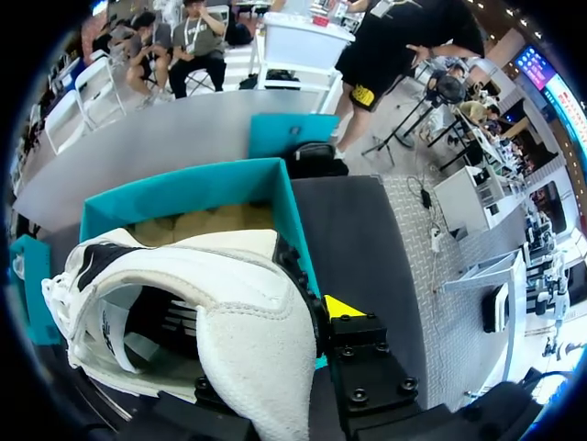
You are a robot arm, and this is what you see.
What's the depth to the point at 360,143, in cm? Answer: I'd say 168 cm.
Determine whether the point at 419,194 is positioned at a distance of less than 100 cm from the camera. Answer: no
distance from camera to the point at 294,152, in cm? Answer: It's about 98 cm away.
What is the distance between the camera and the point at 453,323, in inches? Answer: I'd estimate 54 in.
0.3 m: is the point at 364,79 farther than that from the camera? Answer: yes
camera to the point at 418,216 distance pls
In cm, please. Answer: 160 cm.
